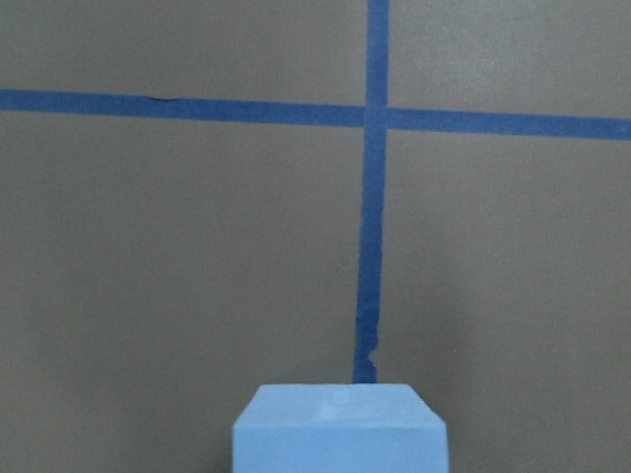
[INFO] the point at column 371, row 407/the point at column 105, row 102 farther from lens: The point at column 105, row 102.
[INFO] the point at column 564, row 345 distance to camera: 190 millimetres.
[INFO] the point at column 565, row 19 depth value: 210 millimetres.
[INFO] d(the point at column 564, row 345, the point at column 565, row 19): 148 millimetres.
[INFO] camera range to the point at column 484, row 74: 206 millimetres.
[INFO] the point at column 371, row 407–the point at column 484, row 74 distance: 154 millimetres.
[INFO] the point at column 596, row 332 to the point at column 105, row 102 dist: 237 millimetres.
